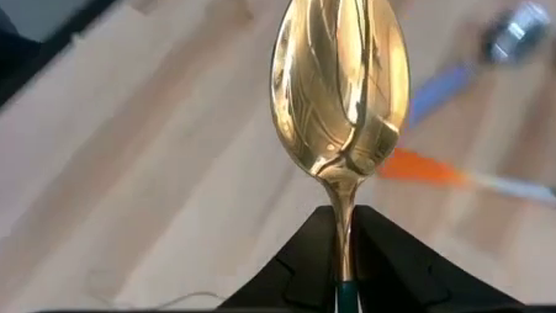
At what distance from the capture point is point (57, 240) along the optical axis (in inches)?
9.31

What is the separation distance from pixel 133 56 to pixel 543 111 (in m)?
0.288

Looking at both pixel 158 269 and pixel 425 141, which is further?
pixel 425 141

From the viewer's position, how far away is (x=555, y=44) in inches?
11.23

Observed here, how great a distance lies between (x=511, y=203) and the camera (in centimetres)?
23.3

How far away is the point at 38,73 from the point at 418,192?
0.874 feet

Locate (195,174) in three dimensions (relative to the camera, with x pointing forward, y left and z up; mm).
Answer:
(251, 50, -11)

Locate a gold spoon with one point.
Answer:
[340, 64]

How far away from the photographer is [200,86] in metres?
0.280

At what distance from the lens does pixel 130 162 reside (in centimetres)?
25.7

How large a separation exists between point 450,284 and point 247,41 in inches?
10.29

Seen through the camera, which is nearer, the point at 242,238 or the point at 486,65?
the point at 242,238

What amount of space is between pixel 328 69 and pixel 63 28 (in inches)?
10.95

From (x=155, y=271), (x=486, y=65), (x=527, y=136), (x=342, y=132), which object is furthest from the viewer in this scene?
(x=486, y=65)

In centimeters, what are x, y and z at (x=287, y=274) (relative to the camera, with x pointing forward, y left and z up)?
(6.8, -0.2, -2.0)

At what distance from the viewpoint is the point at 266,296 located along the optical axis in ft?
0.202

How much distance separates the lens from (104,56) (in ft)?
0.967

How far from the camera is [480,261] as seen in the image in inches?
8.64
